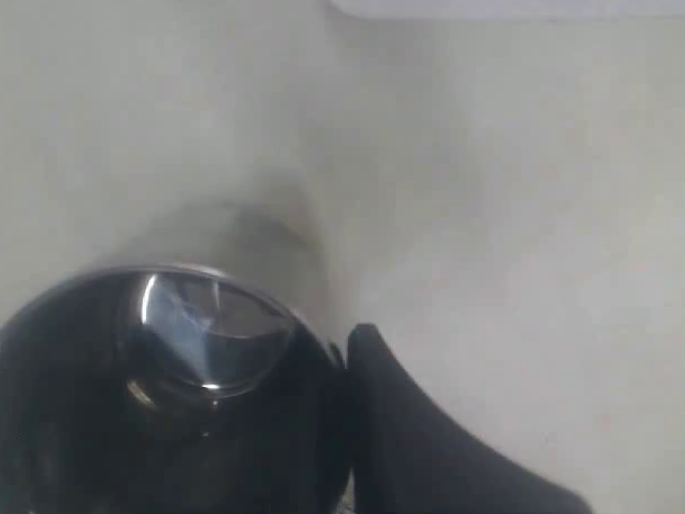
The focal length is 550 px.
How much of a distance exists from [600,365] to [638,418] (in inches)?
0.93

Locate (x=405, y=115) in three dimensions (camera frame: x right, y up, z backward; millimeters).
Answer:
(19, 42, -162)

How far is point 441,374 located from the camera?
181mm

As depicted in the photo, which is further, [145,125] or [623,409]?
[623,409]

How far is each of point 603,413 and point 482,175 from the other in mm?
89

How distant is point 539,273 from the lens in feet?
0.572

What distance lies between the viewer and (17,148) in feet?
0.526

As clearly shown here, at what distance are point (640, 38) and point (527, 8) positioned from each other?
1.39 inches

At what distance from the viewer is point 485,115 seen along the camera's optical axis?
0.535 feet

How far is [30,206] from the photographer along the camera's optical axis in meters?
0.164

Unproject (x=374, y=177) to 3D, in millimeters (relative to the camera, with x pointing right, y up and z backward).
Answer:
(10, 24, -166)

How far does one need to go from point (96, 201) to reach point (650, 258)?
171mm

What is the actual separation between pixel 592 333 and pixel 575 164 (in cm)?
5.5

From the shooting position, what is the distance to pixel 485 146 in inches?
6.50

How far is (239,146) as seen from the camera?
0.162m

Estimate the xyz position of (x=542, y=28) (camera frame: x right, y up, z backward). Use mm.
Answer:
(58, 67, -158)

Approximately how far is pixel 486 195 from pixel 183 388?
0.109 meters

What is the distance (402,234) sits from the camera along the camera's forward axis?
0.558ft

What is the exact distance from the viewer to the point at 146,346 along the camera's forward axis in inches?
6.55

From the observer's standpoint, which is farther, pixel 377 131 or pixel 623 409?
pixel 623 409
